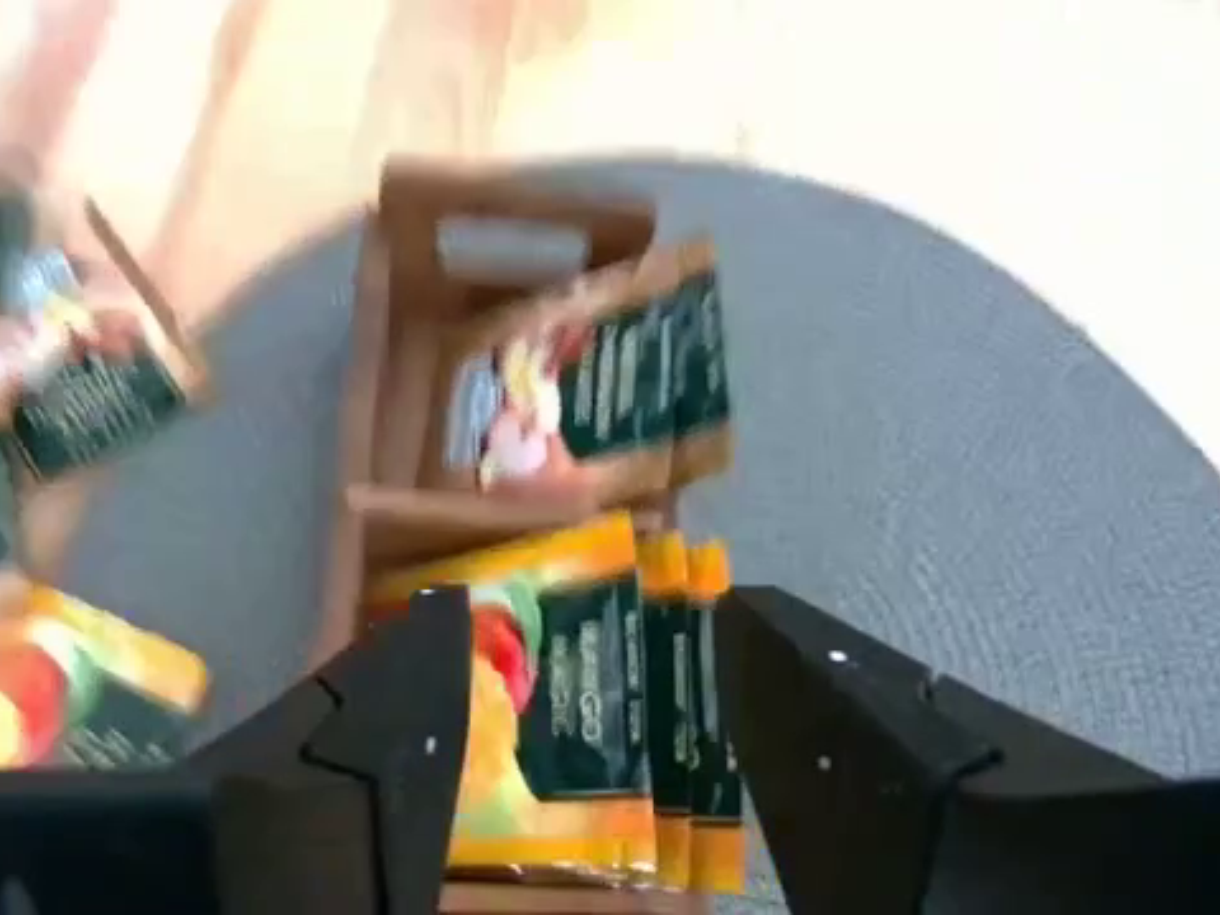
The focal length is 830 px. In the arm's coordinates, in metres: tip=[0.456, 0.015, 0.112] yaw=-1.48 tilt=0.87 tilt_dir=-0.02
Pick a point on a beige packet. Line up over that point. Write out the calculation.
Beige packet: at (585, 382)
Going straight down, the gripper lands at: (518, 710)
Error right in the picture ≈ 0.015 m
Error up in the picture ≈ 0.074 m
Picture right, in the arm's axes = (cos(yaw), sin(yaw)) = (cos(-1.48), sin(-1.48)) = (0.091, -0.996)
Picture up, in the arm's axes = (-sin(yaw), cos(yaw)) = (0.996, 0.091)
Move = error right * picture right + error up * picture up = 0.015 * (0.091, -0.996) + 0.074 * (0.996, 0.091) = (0.075, -0.008) m
Target = tip + move = (0.456, 0.015) + (0.075, -0.008) = (0.531, 0.007) m
Distance to move = sqrt(0.075^2 + (-0.008)^2) = 0.075 m
Already lined up (within 0.02 m)? 0.075 >= 0.02, so no
